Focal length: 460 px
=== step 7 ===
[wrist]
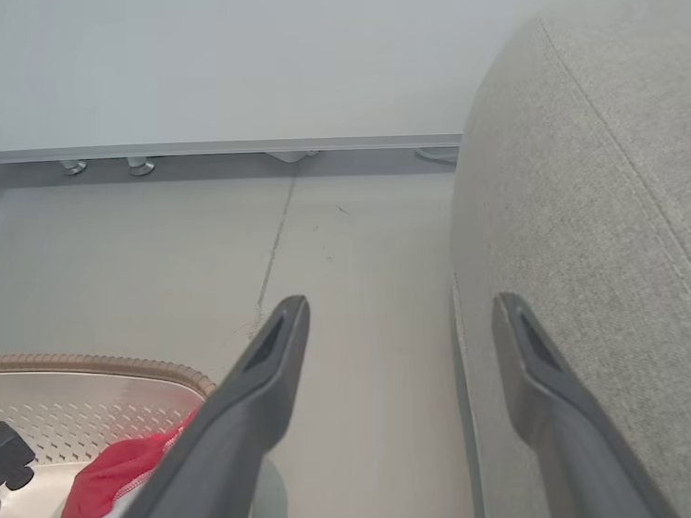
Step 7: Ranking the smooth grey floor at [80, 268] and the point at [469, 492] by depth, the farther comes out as the smooth grey floor at [80, 268].
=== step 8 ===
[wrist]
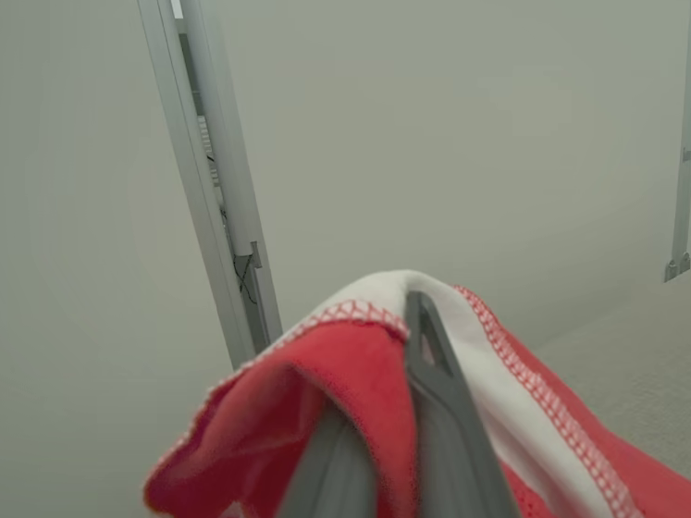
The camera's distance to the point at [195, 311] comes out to 54.2 centimeters.
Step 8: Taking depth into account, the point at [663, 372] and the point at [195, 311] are 47.1 centimeters apart.
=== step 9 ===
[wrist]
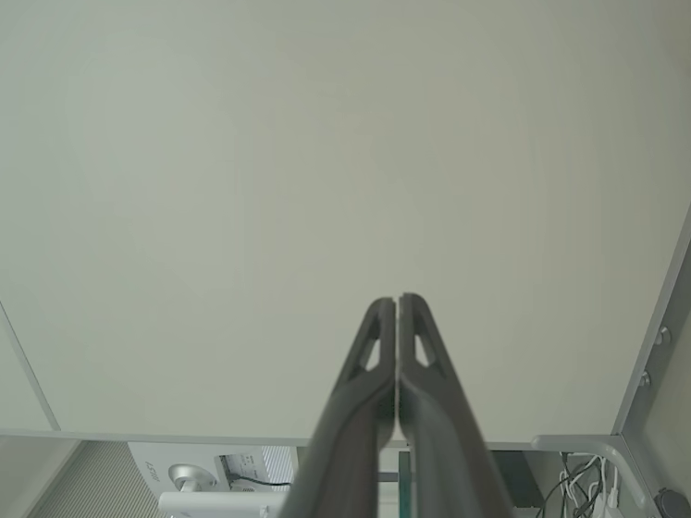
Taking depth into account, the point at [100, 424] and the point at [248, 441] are 30.5 centimeters apart.
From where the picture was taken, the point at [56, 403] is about 95.9 centimeters away.
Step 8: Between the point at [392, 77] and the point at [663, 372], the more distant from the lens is the point at [392, 77].
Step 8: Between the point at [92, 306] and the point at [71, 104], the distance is 19.7 centimeters.
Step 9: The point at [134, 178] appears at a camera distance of 72.5 centimeters.
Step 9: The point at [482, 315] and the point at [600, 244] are 22.7 centimeters apart.
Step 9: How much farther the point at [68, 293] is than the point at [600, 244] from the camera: 13.3 centimeters.
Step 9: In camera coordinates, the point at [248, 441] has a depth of 96.9 centimeters.
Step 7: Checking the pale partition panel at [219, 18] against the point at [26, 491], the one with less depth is the point at [26, 491].
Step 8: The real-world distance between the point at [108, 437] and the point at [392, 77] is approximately 54.3 centimeters.
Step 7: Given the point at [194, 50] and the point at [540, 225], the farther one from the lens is the point at [194, 50].
